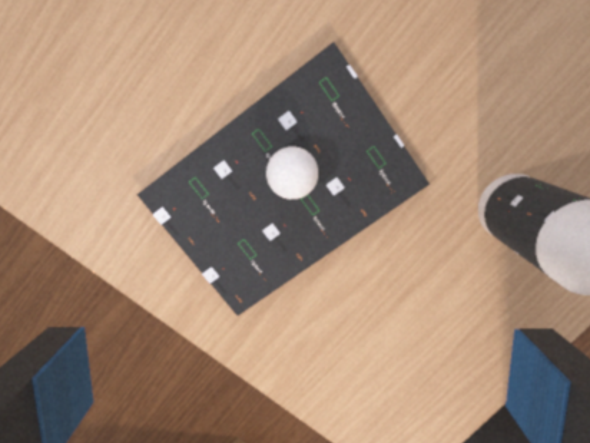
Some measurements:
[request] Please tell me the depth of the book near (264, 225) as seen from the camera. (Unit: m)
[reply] 0.438 m.
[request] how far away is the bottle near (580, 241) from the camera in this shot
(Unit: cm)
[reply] 30.4 cm.
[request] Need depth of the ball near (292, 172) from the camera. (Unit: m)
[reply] 0.383 m.
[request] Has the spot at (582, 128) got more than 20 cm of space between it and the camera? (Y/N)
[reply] Y.
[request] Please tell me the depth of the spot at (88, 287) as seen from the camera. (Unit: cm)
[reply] 139.3 cm.
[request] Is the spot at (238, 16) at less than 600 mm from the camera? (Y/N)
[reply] Y.
